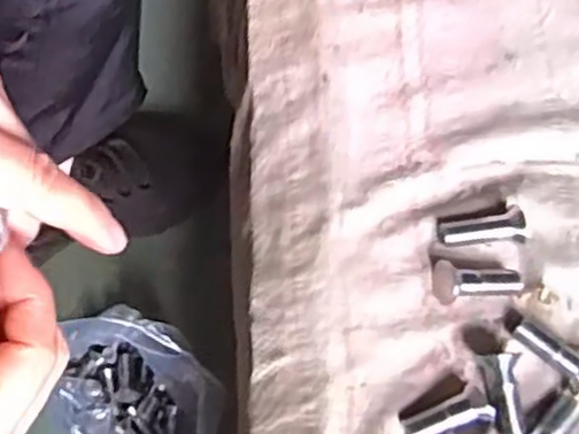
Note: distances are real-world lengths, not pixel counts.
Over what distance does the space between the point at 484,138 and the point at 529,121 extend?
2.6 centimetres

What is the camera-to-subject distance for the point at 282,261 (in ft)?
1.283

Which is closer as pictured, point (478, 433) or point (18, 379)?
point (18, 379)

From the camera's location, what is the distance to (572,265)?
15.84 inches

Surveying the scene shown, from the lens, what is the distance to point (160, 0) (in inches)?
31.74

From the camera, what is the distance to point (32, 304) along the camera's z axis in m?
0.249

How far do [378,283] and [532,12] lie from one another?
6.61 inches

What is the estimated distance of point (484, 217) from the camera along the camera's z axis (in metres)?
0.399

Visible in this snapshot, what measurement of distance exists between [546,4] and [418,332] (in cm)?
18.7

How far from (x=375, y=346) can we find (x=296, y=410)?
45 millimetres

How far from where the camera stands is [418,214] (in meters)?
0.403

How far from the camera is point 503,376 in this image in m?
0.372

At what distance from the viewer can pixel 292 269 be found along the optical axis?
15.20 inches

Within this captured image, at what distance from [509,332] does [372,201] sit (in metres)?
0.081

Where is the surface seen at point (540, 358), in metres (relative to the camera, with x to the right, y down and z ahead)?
(0.105, 0.061, 0.388)

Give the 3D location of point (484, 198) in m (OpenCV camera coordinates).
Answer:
(0.088, -0.010, 0.410)

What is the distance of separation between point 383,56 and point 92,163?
26.2cm

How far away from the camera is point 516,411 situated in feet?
1.222

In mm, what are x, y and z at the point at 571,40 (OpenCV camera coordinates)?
(137, -90, 444)
